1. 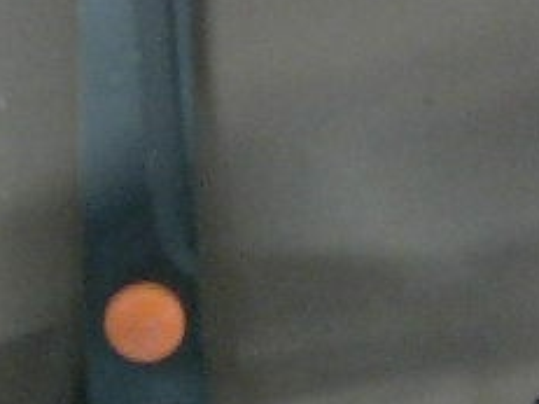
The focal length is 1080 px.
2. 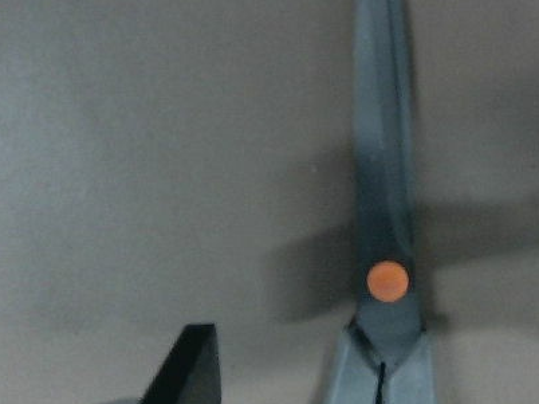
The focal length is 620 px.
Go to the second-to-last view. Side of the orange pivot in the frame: left.
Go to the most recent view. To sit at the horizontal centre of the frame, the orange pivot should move left.
